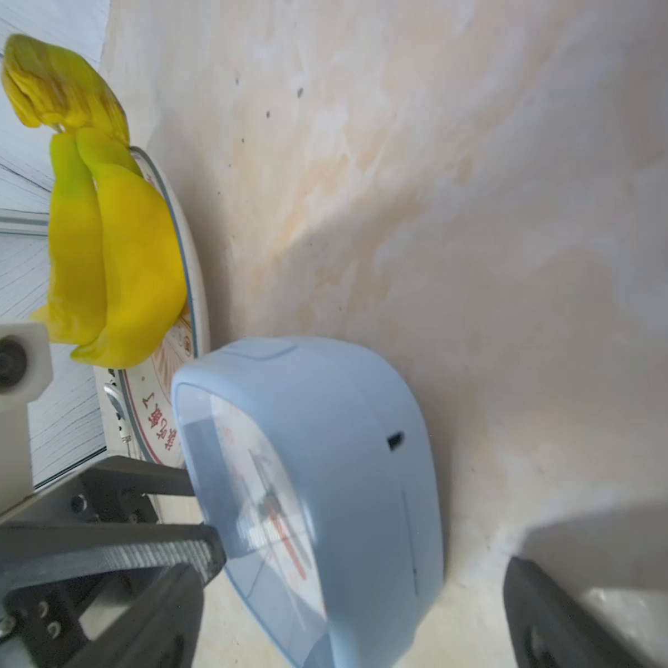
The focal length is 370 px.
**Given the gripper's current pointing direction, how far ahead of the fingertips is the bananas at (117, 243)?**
~11.9 centimetres

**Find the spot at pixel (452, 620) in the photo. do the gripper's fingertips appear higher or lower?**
Higher

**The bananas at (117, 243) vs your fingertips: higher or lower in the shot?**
Higher

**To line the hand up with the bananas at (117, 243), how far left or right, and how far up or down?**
Left 11.6 centimetres and up 5.2 centimetres

